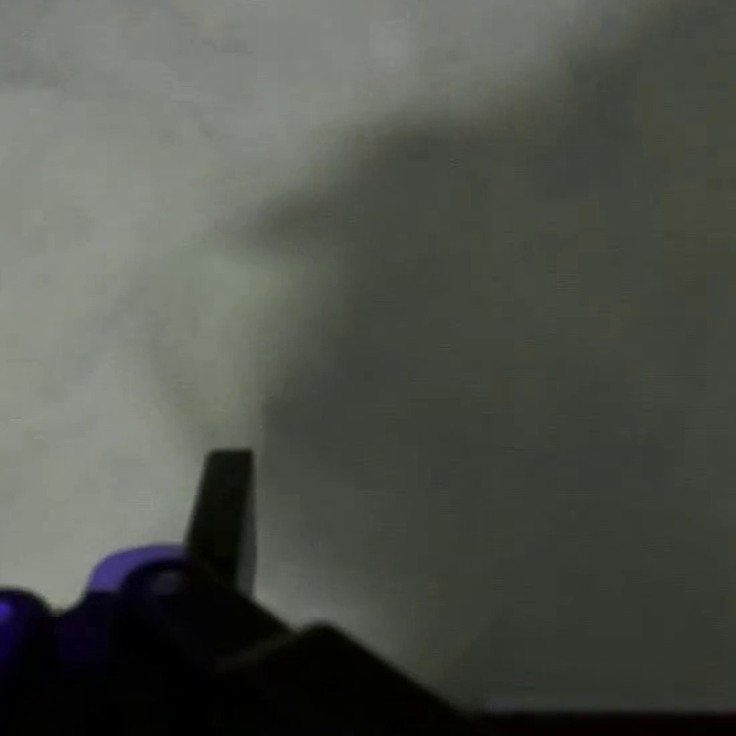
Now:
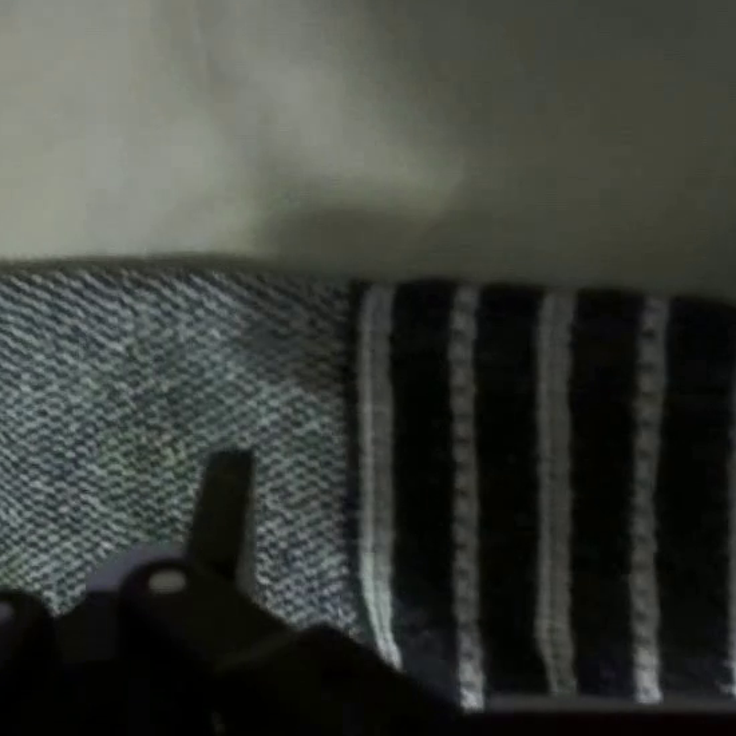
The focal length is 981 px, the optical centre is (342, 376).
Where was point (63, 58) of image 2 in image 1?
[128, 424]
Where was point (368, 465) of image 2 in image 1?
out of view
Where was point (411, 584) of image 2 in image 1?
out of view
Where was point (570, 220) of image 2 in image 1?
[593, 680]
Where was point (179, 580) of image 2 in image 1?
on the gripper
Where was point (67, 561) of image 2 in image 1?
out of view
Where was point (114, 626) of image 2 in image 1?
on the gripper
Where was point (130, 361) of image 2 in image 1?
out of view
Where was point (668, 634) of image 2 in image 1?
out of view
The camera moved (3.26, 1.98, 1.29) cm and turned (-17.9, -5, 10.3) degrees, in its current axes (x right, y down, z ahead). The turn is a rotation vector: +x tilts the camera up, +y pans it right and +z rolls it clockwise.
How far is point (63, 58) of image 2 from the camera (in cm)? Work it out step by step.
In image 1: (128, 424)
Lens distortion: small
Corrected for the turn = (128, 424) rotated by (17.9, 5, -10.3) degrees = (196, 146)
Disparity in x = 196 - 63 = 133 px
Pixels from centre = 196 - 342 = -146 px
Depth = (focal length * move right - pixels from centre * move ahead) / disparity = (981 * 3.26 - (-146) * 1.29) / 133 = (3198.06 - (-188.34)) / 133 = 3386.4 / 133 = 25.5 cm
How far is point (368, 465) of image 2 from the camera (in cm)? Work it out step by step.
In image 1: out of view, so can't triangulate
Depth ~ 22.1 cm
